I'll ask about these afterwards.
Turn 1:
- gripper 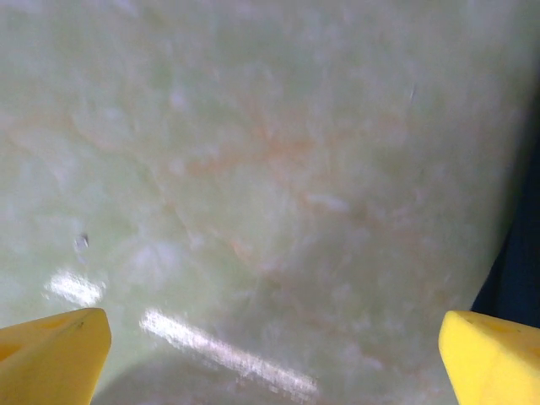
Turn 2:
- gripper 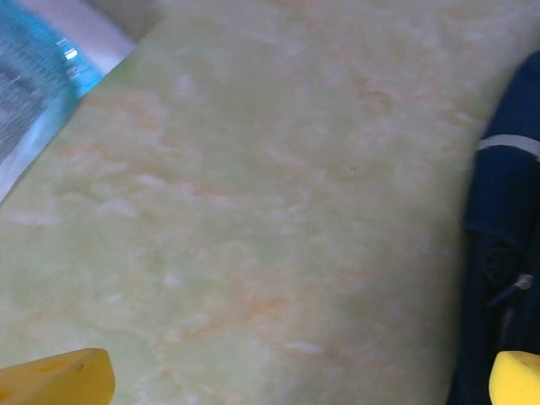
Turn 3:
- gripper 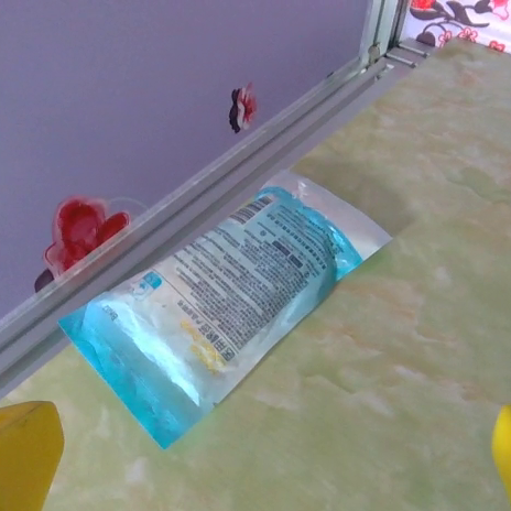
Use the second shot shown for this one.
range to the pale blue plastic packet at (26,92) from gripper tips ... 21.9 cm
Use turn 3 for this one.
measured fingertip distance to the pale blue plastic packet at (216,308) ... 13.4 cm
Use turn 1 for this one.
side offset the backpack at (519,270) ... 16.7 cm to the right
